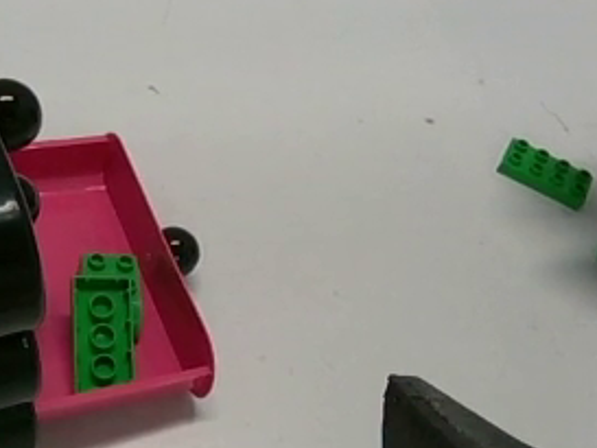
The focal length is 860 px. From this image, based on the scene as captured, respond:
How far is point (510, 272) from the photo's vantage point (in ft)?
1.918

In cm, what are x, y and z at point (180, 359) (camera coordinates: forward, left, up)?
(46.4, 6.5, -7.4)

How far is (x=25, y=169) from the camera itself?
0.498m

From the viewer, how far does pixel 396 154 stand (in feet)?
2.064

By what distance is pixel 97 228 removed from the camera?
507 millimetres

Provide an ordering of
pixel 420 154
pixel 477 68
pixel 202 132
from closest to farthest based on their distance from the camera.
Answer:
1. pixel 202 132
2. pixel 420 154
3. pixel 477 68

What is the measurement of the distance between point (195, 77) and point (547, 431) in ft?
1.095

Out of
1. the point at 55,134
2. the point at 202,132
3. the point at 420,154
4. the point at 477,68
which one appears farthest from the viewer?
the point at 477,68

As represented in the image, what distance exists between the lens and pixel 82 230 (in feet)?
1.649

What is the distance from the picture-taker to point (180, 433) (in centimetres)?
44.6

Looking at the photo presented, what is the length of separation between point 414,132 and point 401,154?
2.7 cm

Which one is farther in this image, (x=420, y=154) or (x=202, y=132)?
(x=420, y=154)

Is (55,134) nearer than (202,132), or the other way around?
(55,134)

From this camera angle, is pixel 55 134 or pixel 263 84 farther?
pixel 263 84

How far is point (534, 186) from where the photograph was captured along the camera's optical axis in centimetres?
64.2

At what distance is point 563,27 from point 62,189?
478 millimetres

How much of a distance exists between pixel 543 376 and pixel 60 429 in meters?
0.291

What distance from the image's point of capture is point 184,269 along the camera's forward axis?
0.487 m

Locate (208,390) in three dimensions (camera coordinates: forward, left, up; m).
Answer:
(0.441, 0.047, -0.086)

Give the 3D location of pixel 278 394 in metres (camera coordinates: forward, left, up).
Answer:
(0.478, 0.011, -0.095)

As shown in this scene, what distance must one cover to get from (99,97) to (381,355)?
259mm

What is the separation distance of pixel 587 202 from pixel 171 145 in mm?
300

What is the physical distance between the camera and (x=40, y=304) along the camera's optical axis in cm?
30.1
